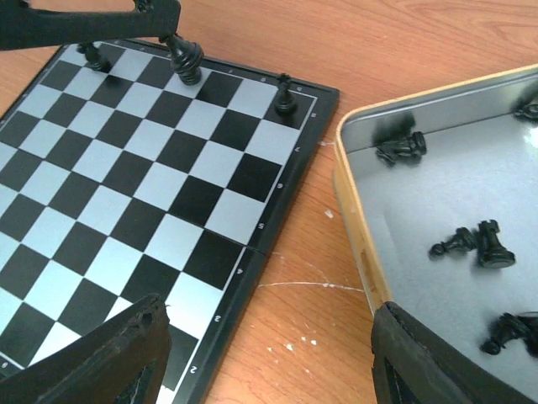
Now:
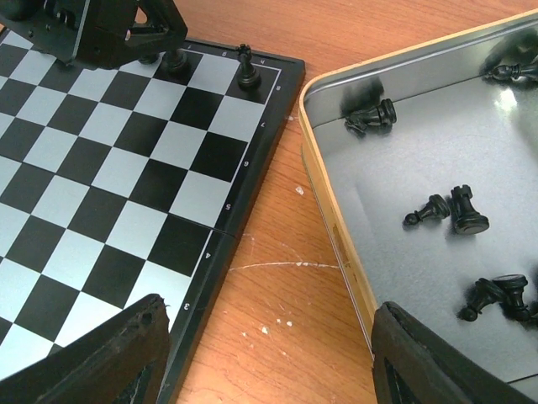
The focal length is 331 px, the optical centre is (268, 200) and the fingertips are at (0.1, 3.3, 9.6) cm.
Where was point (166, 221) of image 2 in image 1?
[202, 236]
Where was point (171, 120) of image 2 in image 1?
[211, 140]
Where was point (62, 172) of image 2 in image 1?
[107, 182]
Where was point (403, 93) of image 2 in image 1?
[434, 127]
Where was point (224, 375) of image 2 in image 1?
[249, 387]
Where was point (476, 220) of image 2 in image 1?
[502, 255]
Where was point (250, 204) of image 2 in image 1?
[281, 225]
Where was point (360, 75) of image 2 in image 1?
[394, 109]
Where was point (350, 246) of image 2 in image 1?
[377, 270]
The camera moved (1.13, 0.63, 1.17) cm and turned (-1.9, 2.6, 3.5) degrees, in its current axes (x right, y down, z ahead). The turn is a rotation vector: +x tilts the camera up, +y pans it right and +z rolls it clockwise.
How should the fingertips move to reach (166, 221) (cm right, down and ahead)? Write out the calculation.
Same point in image 1: (202, 236)
Lens distortion: small
Corrected for the turn = (202, 236) rotated by (1.9, -2.6, -3.5) degrees = (188, 230)
Shift in x = 188 − 166 = 22 px
Pixels from centre = 188 − 268 = -80 px
Depth = (focal length × move right − pixels from centre × move ahead) ÷ shift = (331 × 1.13 − (-80) × 1.17) ÷ 22 = (374.03 − (-93.6)) ÷ 22 = 467.63 ÷ 22 = 21.3 cm
Right of the camera = (x − centre x) × depth ÷ focal length = (166 − 268) × 21.3 ÷ 331 = -6.6 cm
Down from the camera = (y − centre y) × depth ÷ focal length = (221 − 200) × 21.3 ÷ 331 = 1.4 cm
Offset = (right, down, depth) − fingertips = (-6.6, 1.4, 21.3) − (0.1, 3.3, 9.6) = (-6.7, -1.9, 11.7) cm
Between the fingers? no
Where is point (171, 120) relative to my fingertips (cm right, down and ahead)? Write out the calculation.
Same point in image 1: (211, 140)
Lens distortion: small
Corrected for the turn = (211, 140) rotated by (1.9, -2.6, -3.5) degrees = (191, 132)
Shift in x = 191 − 171 = 20 px
Pixels from centre = 191 − 268 = -77 px
Depth = (focal length × move right − pixels from centre × move ahead) ÷ shift = (331 × 1.13 − (-77) × 1.17) ÷ 20 = (374.03 − (-90.09)) ÷ 20 = 464.12 ÷ 20 = 23.2 cm
Right of the camera = (x − centre x) × depth ÷ focal length = (171 − 268) × 23.2 ÷ 331 = -6.8 cm
Down from the camera = (y − centre y) × depth ÷ focal length = (120 − 200) × 23.2 ÷ 331 = -5.6 cm
Offset = (right, down, depth) − fingertips = (-6.8, -5.6, 23.2) − (0.1, 3.3, 9.6) = (-6.9, -8.9, 13.6) cm
Between the fingers? no
